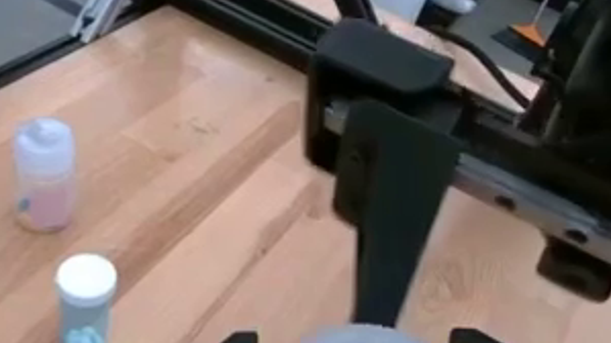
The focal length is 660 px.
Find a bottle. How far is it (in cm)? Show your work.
Position in the image: (45, 137)
Opposite edges: (44, 119), (44, 231)
Size in pixels = 231 - 119 = 112 px
True size ~ 6.5 cm
Distance from the camera = focal length * true size / size in pixels = 660 * 6.5 / 112 = 38.3 cm
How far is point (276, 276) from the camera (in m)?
0.408
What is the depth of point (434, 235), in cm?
47.0
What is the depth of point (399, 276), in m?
0.158
